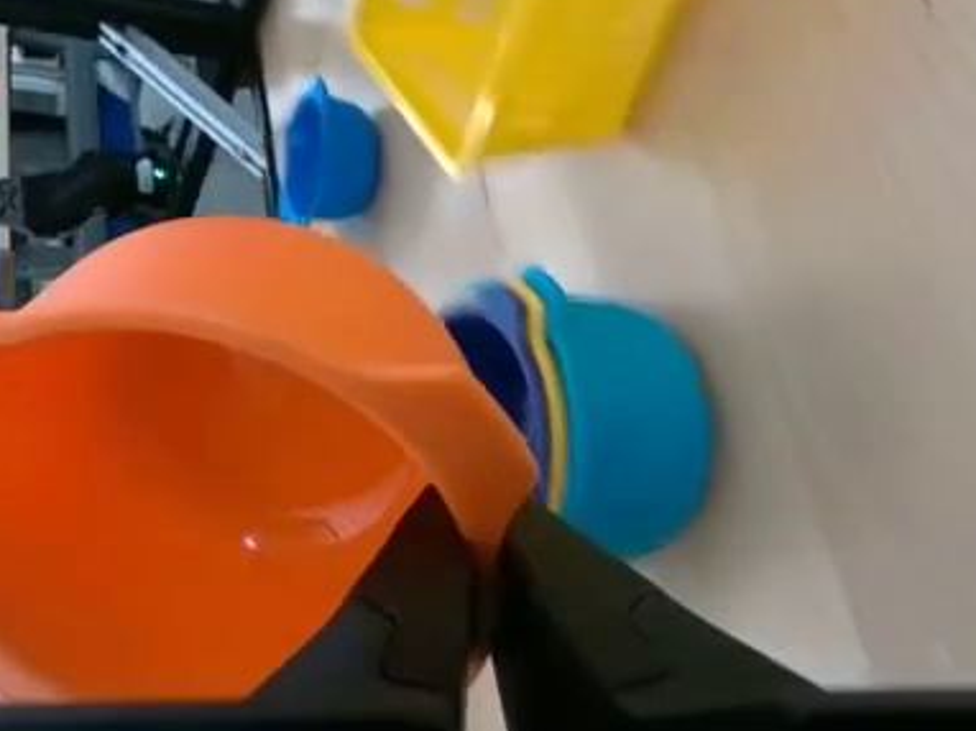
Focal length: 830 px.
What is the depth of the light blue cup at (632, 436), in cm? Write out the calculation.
Physical size ≈ 6.6 cm
Edges: (611, 302), (651, 550)
Size in the image = √((651 - 611)² + (550 - 302)²) = 251 px
Distance from the camera = focal length × physical size / size in the image = 830 × 6.6 / 251 = 21.8 cm
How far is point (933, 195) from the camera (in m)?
0.172
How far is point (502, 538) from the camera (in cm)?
9.0
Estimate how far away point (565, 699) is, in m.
0.070
